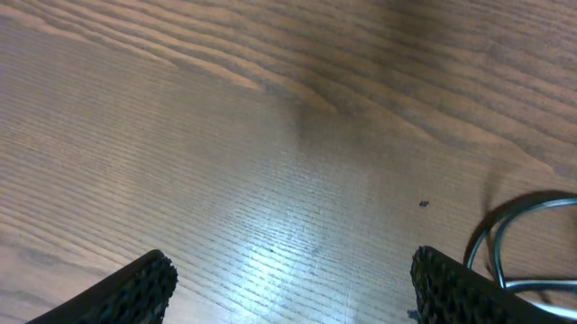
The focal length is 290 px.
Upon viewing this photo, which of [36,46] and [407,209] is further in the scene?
[36,46]

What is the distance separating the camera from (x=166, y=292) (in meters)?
0.09

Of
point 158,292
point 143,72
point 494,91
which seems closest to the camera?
point 158,292

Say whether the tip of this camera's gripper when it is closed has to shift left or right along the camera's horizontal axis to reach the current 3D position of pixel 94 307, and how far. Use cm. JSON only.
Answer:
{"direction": "left", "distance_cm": 4.0}

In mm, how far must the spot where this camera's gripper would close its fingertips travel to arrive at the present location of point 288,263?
146

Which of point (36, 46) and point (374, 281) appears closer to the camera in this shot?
point (374, 281)

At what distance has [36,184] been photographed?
26.0 centimetres

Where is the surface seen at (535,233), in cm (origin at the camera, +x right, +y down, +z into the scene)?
(17.7, 5.1, 20.9)

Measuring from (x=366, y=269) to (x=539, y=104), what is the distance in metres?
0.17

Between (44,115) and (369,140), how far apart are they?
0.28 meters

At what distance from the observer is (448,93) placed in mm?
213

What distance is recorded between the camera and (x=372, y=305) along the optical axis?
22.6cm

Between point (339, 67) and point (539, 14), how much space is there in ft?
0.47

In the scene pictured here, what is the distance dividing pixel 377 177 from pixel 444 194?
5.0 centimetres

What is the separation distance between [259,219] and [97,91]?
0.578 feet

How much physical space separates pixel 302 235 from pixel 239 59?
5.81 inches

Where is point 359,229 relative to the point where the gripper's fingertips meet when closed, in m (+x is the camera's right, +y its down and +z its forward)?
(0.053, 0.018, 0.130)

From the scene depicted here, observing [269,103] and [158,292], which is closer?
[158,292]

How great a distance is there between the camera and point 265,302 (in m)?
0.24

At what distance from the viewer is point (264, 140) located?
0.23m

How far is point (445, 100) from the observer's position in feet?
0.70

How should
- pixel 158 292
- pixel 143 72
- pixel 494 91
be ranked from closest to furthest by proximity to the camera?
pixel 158 292 < pixel 494 91 < pixel 143 72

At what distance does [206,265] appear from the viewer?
24.3cm

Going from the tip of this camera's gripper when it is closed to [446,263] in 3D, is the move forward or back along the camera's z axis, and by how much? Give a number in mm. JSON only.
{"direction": "back", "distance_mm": 18}

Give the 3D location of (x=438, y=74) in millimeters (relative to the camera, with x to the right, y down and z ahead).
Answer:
(108, -65, 213)

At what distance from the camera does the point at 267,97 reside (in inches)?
9.05

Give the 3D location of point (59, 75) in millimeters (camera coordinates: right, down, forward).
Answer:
(-202, -76, 252)
